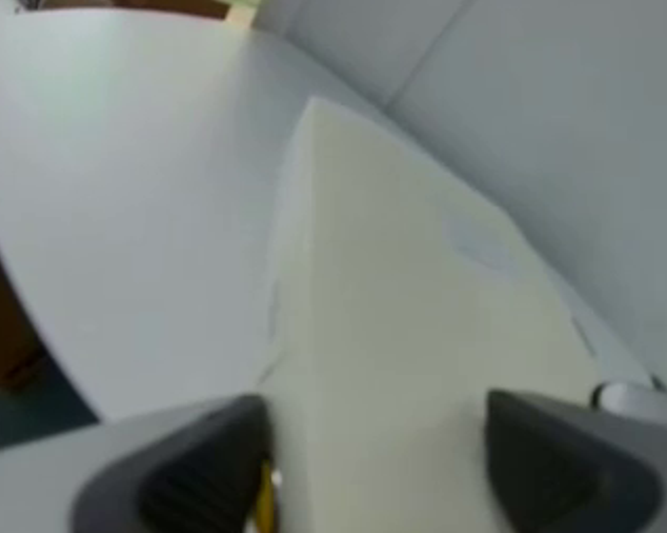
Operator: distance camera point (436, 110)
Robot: approximately 568 mm
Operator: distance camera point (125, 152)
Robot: approximately 216 mm
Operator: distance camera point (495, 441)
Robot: approximately 84 mm
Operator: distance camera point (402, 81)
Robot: approximately 563 mm
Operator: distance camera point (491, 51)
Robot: approximately 468 mm
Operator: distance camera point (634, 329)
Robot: approximately 594 mm
